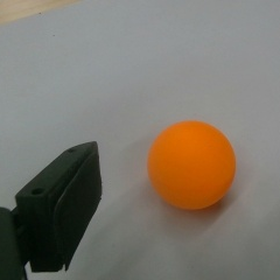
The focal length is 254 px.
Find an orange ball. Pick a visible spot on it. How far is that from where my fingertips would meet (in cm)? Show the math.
Where the fingertips would meet: pixel (193, 156), depth: about 11.4 cm
Orange ball: pixel (191, 163), depth: about 10.1 cm
Forward = object depth - fingertip depth = 10.1 - 11.4 = -1.3 cm
Right of the fingertips: about -0.2 cm
Down from the fingertips: about 0.2 cm
Total distance = sqrt(forward^2 + right^2 + down^2) = sqrt((-1.3)^2 + (-0.2)^2 + 0.2^2) = 1.3 cm
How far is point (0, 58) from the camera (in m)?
0.178
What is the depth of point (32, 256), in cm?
6.4
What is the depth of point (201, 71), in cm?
18.2
